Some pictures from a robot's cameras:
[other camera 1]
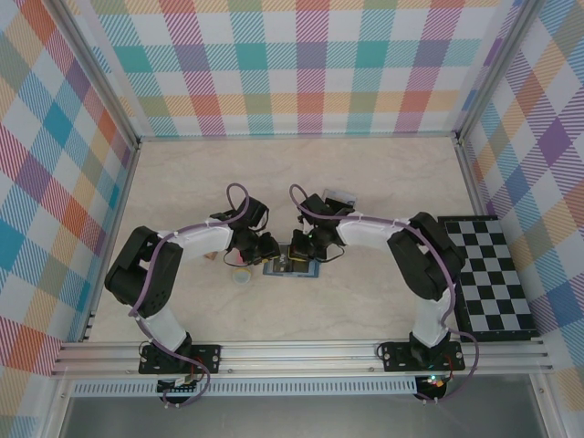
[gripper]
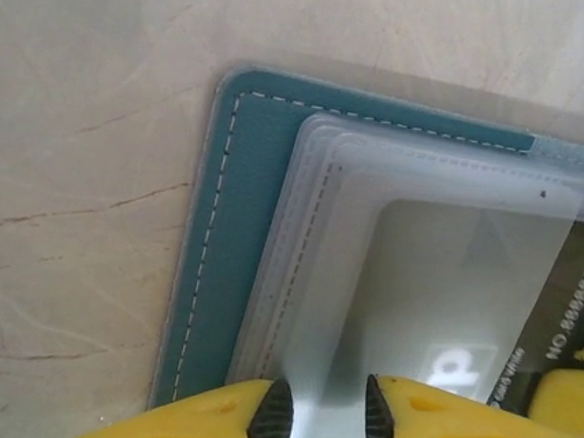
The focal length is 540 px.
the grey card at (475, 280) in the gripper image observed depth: 3.8 in.
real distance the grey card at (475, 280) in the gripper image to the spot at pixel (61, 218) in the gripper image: 2.7 in.
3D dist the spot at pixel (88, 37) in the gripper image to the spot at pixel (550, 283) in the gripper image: 3.6 in.
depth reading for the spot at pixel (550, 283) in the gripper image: 4.1 in.
